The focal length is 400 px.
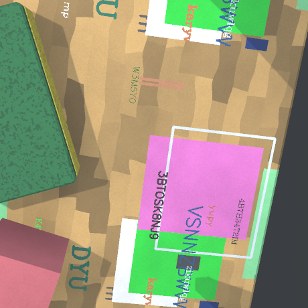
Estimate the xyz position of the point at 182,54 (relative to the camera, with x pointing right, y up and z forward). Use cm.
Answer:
(1.6, 5.5, 22.2)

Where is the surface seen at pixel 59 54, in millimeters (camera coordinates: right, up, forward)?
(-52, 54, 216)

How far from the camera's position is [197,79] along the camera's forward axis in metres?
0.23

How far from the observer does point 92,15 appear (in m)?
0.21

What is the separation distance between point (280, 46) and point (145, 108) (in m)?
0.08

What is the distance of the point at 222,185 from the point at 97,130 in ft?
0.27

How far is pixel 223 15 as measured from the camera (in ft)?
0.72

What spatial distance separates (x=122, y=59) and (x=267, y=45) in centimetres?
8.1

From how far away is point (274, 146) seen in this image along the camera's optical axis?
9.42 inches

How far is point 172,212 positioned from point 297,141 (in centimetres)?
80.2

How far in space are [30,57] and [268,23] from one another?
0.13m

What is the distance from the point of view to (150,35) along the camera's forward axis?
0.717 feet

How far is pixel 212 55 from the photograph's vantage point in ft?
0.73

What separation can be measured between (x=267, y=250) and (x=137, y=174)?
915 millimetres

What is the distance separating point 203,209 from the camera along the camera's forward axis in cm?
24.3

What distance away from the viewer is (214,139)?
0.770 ft

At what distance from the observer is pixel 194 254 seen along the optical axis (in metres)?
0.25

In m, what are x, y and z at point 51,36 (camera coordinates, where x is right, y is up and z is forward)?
(-0.055, 0.063, 0.213)
